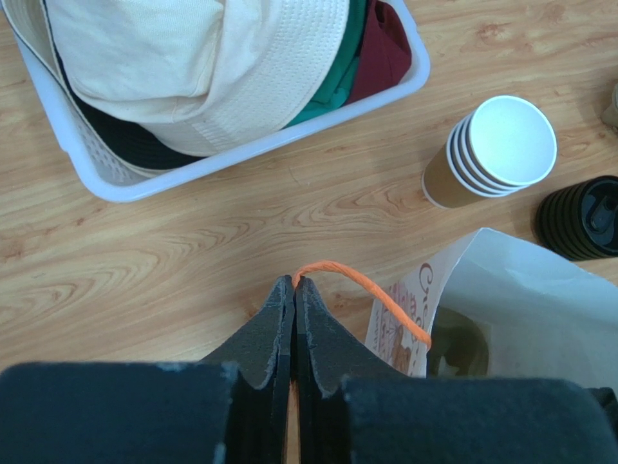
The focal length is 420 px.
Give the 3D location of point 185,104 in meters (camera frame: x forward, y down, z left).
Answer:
(0.335, -0.103, 0.100)

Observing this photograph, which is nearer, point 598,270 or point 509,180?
point 509,180

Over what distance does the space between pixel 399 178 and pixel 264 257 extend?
18.9 centimetres

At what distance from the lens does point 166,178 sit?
0.348 m

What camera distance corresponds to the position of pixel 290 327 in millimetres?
96

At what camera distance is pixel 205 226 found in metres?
0.450

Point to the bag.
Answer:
[546,310]

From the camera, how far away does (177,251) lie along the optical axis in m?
0.440

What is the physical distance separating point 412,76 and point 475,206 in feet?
0.615

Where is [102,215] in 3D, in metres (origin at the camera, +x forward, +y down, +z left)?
(0.433, -0.017, 0.219)

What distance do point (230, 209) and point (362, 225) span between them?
150 mm

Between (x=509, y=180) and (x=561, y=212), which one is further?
(x=561, y=212)

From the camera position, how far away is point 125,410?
0.098 ft

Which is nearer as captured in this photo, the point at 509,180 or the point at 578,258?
the point at 509,180

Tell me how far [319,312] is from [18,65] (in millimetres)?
518

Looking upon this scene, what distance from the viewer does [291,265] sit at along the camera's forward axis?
458 millimetres

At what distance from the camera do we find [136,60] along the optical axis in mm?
296

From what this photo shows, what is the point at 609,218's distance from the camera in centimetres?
47.3
